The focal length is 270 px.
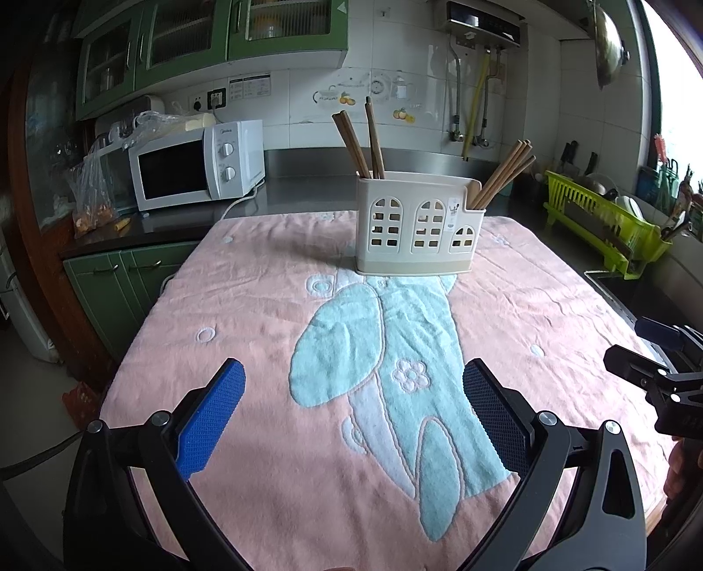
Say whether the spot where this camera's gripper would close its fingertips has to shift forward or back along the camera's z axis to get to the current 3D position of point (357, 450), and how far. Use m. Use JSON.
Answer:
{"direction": "forward", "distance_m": 0.060}

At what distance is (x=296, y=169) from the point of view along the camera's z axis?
1043 mm

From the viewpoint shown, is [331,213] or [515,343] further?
[331,213]

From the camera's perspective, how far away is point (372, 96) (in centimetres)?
91.6

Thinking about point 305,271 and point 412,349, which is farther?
point 305,271

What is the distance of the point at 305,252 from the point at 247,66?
0.798 metres

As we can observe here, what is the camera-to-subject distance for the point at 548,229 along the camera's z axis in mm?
700

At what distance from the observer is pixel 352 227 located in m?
0.550

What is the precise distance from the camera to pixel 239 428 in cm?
19.6

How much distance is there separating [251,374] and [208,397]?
7.18 inches

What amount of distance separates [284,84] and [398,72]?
1.526 ft

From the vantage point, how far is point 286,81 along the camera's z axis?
0.837 meters

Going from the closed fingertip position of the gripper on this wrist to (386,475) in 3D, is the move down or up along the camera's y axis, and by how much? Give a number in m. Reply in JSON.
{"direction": "down", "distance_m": 0.114}

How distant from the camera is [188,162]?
661 millimetres

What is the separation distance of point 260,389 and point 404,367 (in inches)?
5.72

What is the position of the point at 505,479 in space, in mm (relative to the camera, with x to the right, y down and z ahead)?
(128, 164, 156)

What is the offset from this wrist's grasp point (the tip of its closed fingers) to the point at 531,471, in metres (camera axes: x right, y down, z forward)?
(0.044, 0.012, -0.087)

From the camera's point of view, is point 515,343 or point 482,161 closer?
point 515,343

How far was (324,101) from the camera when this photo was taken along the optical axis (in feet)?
2.985

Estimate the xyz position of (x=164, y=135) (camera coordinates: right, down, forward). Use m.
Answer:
(-0.605, -0.476, 0.608)

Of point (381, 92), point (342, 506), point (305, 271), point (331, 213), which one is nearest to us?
point (342, 506)

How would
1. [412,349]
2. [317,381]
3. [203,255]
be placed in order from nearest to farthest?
[317,381]
[412,349]
[203,255]

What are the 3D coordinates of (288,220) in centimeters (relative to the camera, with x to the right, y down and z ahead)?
(-14.6, -14.2, 58.0)

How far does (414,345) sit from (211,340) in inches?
9.13

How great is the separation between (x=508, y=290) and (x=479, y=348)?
0.149 metres

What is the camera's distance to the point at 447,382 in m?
0.248

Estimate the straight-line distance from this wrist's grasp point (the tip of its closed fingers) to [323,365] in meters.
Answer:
0.145
